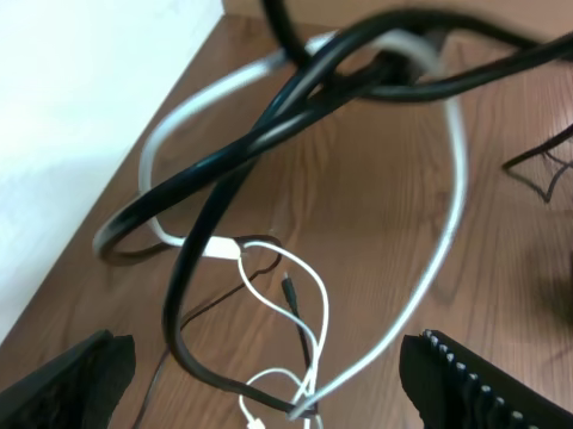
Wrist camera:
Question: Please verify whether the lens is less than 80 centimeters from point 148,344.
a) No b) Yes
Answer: b

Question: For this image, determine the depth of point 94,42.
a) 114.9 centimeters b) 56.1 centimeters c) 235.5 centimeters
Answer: b

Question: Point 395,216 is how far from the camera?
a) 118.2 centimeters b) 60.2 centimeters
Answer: b

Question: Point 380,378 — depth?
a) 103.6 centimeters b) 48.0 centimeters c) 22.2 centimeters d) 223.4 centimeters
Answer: b

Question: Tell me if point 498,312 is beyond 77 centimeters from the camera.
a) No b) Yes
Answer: a

